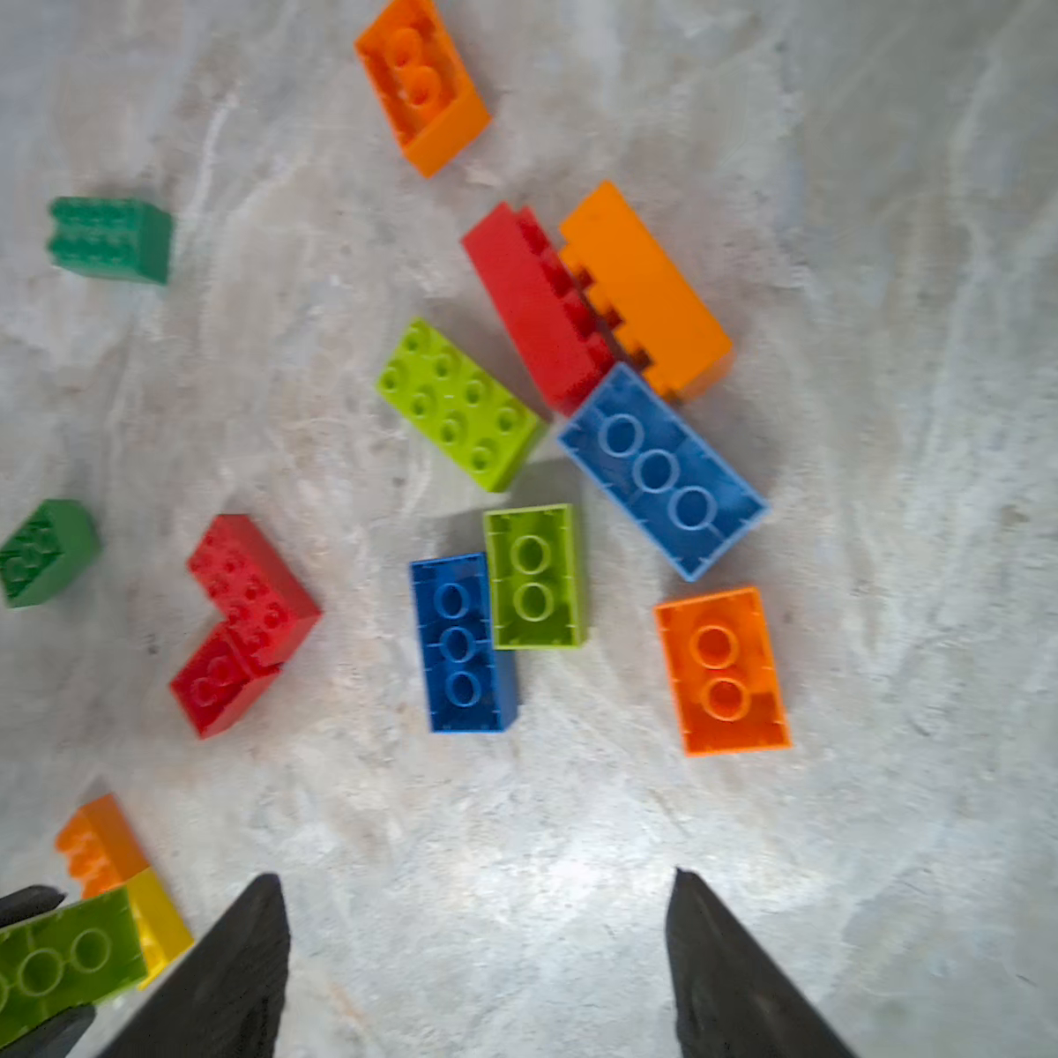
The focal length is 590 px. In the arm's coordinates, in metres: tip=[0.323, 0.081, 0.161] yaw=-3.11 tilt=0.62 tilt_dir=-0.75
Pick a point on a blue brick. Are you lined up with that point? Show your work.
Blue brick: at (626, 438)
Going straight down, the gripper lands at: (645, 689)
Offset right in the picture ≈ -0.004 m
Offset up in the picture ≈ 0.084 m
Picture right, in the arm's axes = (cos(yaw), sin(yaw)) = (cos(-3.11), sin(-3.11)) = (-1.000, -0.032)
Picture up, in the arm's axes = (-sin(yaw), cos(yaw)) = (0.032, -1.000)
Move = offset right × picture right + offset up × picture up = -0.004 × (-1.000, -0.032) + 0.084 × (0.032, -1.000) = (0.007, -0.084) m
Goal = tip + move = (0.323, 0.081) + (0.007, -0.084) = (0.330, -0.003) m
Distance to move = √(0.007² + (-0.084)²) = 0.084 m
Lined up (within 0.02 m)? 0.084 ≥ 0.02, so no
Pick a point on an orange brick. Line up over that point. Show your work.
Orange brick: at (714, 633)
Going straight down, the gripper lands at: (645, 689)
Offset right in the picture ≈ 0.025 m
Offset up in the picture ≈ 0.023 m
Picture right, in the arm's axes = (cos(yaw), sin(yaw)) = (cos(-3.11), sin(-3.11)) = (-1.000, -0.032)
Picture up, in the arm's axes = (-sin(yaw), cos(yaw)) = (0.032, -1.000)
Move = offset right × picture right + offset up × picture up = 0.025 × (-1.000, -0.032) + 0.023 × (0.032, -1.000) = (-0.024, -0.024) m
Goal = tip + move = (0.323, 0.081) + (-0.024, -0.024) = (0.299, 0.057) m
Distance to move = √((-0.024)² + (-0.024)²) = 0.034 m
Lined up before moving (within 0.02 m)? 0.034 ≥ 0.02, so no
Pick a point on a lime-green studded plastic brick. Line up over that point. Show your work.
Lime-green studded plastic brick: at (467, 413)
Going straight down, the gripper lands at: (645, 689)
Offset right in the picture ≈ -0.062 m
Offset up in the picture ≈ 0.096 m
Picture right, in the arm's axes = (cos(yaw), sin(yaw)) = (cos(-3.11), sin(-3.11)) = (-1.000, -0.032)
Picture up, in the arm's axes = (-sin(yaw), cos(yaw)) = (0.032, -1.000)
Move = offset right × picture right + offset up × picture up = -0.062 × (-1.000, -0.032) + 0.096 × (0.032, -1.000) = (0.065, -0.094) m
Goal = tip + move = (0.323, 0.081) + (0.065, -0.094) = (0.388, -0.013) m
Distance to move = √(0.065² + (-0.094)²) = 0.114 m
Lined up before moving (within 0.02 m)? 0.114 ≥ 0.02, so no
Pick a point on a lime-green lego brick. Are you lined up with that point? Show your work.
Lime-green lego brick: at (537, 592)
Going straight down, the gripper lands at: (645, 689)
Offset right in the picture ≈ -0.036 m
Offset up in the picture ≈ 0.033 m
Picture right, in the arm's axes = (cos(yaw), sin(yaw)) = (cos(-3.11), sin(-3.11)) = (-1.000, -0.032)
Picture up, in the arm's axes = (-sin(yaw), cos(yaw)) = (0.032, -1.000)
Move = offset right × picture right + offset up × picture up = -0.036 × (-1.000, -0.032) + 0.033 × (0.032, -1.000) = (0.037, -0.032) m
Goal = tip + move = (0.323, 0.081) + (0.037, -0.032) = (0.360, 0.049) m
Distance to move = √(0.037² + (-0.032)²) = 0.049 m
Lined up (within 0.02 m)? 0.049 ≥ 0.02, so no
